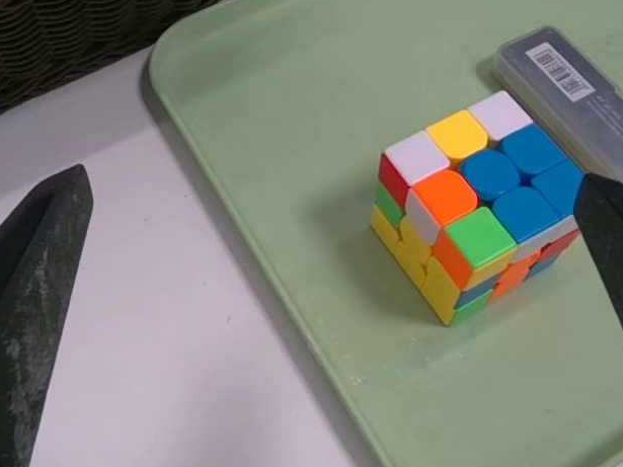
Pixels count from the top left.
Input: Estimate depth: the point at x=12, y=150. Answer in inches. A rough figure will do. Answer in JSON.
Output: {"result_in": 12}
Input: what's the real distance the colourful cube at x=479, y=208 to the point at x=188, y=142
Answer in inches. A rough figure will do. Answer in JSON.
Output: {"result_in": 5}
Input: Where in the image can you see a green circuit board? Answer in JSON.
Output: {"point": null}
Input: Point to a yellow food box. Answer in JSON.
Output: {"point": null}
